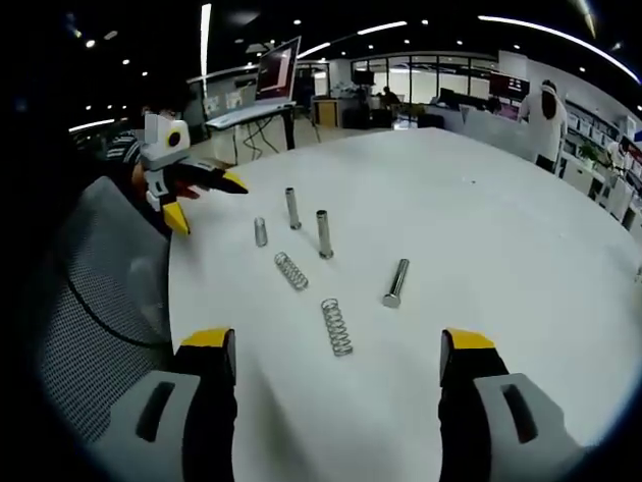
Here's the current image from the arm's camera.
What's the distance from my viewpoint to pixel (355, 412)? 11.8 cm
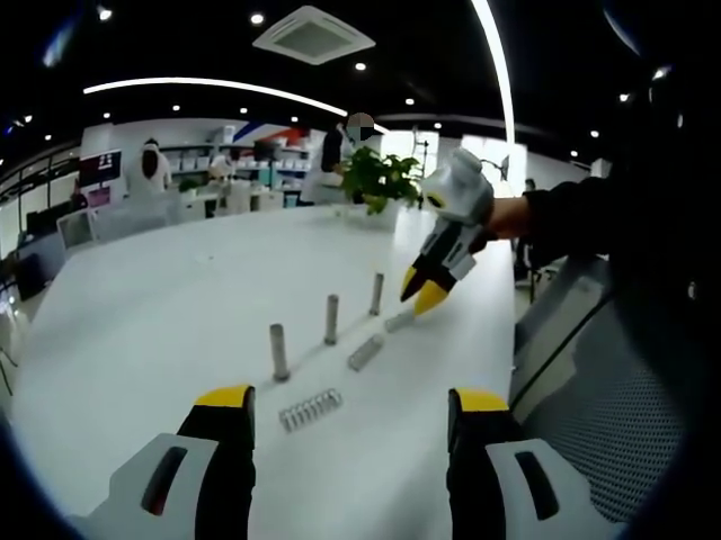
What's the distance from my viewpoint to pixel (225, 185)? 230.9 cm
